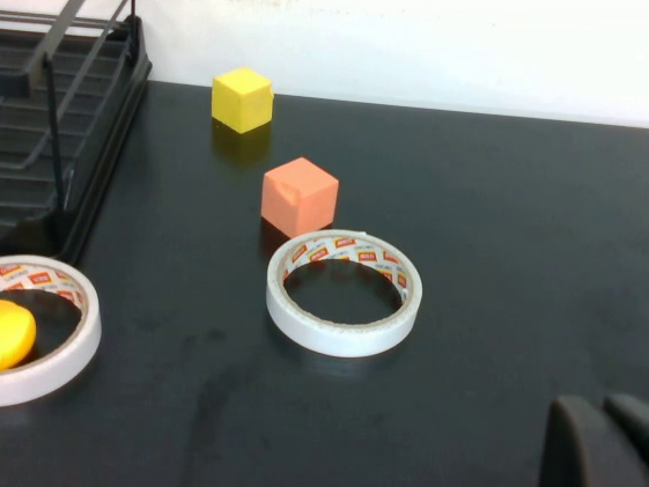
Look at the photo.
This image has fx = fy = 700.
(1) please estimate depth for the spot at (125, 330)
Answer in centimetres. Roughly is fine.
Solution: 42 cm
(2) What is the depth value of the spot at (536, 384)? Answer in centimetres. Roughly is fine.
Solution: 45 cm
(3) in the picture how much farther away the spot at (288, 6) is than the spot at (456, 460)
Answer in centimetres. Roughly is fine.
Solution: 29 cm
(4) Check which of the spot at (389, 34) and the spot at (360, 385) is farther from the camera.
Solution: the spot at (389, 34)
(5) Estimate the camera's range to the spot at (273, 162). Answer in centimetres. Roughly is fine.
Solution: 59 cm
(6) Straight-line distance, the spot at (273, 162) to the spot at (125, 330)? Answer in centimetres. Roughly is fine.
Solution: 22 cm
